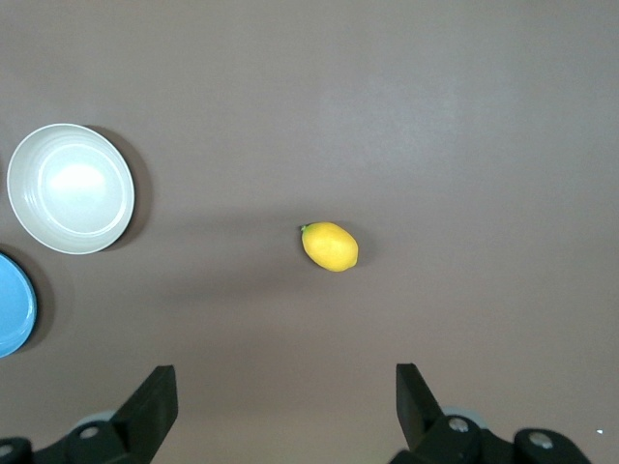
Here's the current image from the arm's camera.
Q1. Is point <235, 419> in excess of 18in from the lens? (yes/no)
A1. yes

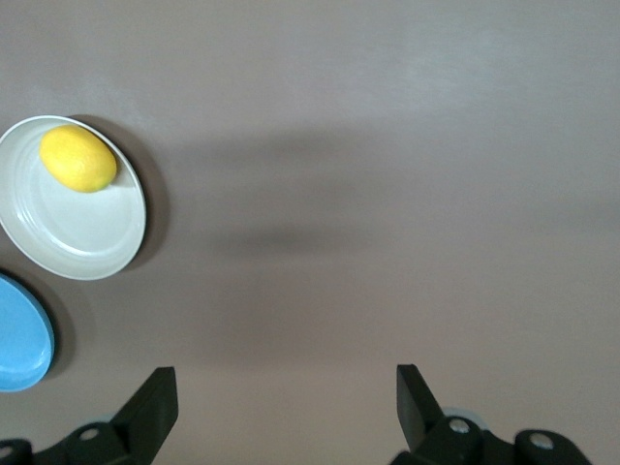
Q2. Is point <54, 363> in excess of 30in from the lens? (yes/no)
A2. no

